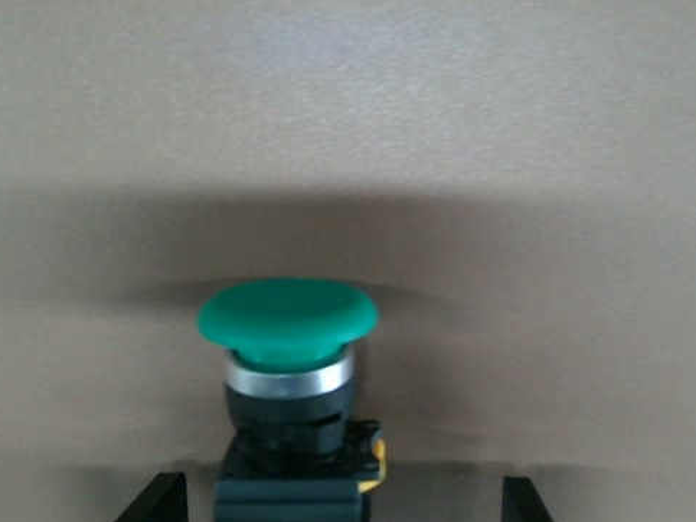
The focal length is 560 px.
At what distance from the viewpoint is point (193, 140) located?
0.453 ft

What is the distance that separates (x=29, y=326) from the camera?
0.15 meters

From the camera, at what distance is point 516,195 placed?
0.447ft

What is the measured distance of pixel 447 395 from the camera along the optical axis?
0.15 metres

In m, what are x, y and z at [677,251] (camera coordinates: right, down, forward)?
(0.084, -0.002, 0.136)

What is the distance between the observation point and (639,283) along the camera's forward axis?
138mm

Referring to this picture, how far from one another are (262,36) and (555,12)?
6.8 cm

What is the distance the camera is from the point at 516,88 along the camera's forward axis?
0.13m

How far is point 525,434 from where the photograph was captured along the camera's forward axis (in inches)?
5.77

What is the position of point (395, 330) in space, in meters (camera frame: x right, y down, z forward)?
(0.012, 0.018, 0.144)

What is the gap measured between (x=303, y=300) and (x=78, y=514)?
0.307 feet

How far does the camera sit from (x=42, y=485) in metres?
0.16

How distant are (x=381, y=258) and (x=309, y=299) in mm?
22

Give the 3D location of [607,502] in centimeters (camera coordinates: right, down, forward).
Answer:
(7.3, 6.8, 14.9)

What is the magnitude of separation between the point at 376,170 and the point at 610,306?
70 millimetres

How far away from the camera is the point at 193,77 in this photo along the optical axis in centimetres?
13.6

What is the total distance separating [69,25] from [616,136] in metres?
0.13

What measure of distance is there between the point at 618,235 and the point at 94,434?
0.15 m
